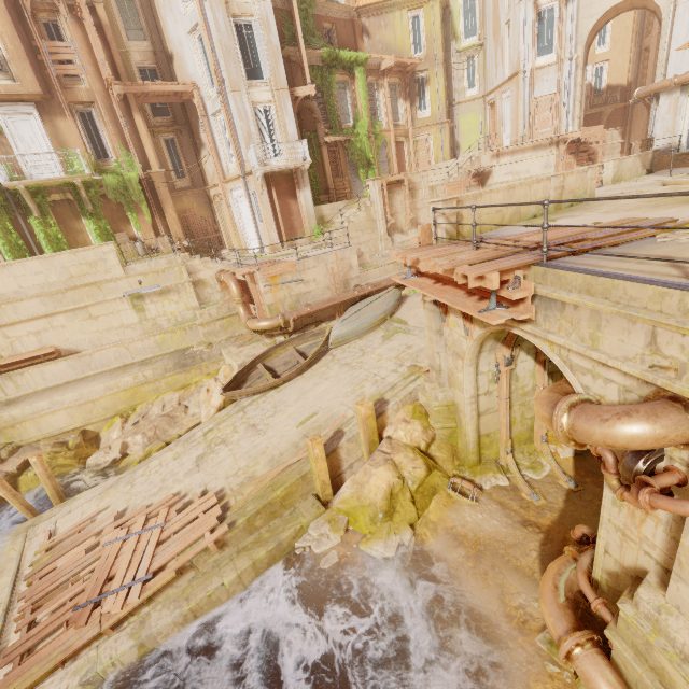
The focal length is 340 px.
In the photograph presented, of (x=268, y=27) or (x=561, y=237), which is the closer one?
(x=561, y=237)

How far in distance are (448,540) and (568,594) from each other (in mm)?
2910

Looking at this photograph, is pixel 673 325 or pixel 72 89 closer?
pixel 673 325

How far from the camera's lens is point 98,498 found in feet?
39.2

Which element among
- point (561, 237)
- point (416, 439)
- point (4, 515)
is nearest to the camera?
point (561, 237)

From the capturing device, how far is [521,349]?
9.05 meters

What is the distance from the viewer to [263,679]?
739 centimetres

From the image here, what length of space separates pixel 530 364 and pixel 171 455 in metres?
12.5

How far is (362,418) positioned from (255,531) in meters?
4.22

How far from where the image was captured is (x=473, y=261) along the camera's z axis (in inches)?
253

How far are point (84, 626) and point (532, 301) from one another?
38.1ft

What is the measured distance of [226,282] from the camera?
1683 cm

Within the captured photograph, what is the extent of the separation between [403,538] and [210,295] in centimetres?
1478

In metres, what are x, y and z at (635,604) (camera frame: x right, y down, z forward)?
(3.98, 3.55, 4.71)

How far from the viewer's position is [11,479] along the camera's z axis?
1356 cm

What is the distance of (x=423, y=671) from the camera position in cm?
676

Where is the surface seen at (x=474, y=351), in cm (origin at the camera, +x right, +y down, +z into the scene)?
(317, 17, 841)

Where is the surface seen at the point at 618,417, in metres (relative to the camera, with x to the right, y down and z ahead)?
(3.18, 0.84, 3.99)

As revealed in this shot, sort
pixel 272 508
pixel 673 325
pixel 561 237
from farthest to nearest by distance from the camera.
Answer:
pixel 272 508
pixel 561 237
pixel 673 325

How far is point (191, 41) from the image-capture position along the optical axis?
754 inches

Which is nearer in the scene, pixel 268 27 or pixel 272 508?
pixel 272 508

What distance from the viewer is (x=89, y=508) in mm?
11617

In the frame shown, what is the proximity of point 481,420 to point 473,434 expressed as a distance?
47 centimetres
